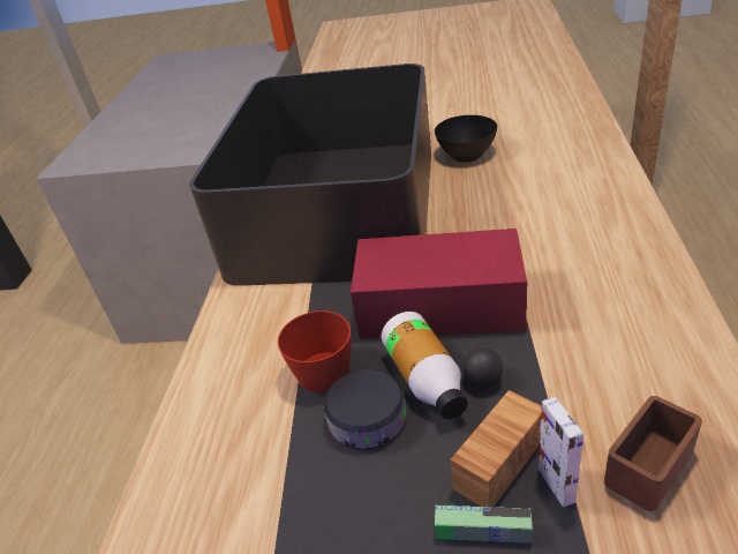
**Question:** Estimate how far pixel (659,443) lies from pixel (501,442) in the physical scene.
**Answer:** 6.2 inches

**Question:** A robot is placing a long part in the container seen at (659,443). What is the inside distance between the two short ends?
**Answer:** 3.0 inches

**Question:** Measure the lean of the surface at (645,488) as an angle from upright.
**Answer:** 0°

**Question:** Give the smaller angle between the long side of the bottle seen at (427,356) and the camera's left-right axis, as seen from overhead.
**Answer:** 69°

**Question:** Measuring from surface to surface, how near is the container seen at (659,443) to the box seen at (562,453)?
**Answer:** 1.3 inches

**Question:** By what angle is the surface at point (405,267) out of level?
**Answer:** 0°

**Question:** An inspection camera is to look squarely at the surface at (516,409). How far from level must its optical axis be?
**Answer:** 90°

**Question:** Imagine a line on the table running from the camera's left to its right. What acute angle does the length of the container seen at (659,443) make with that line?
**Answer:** 46°

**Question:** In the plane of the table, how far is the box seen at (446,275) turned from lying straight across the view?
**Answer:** 4°

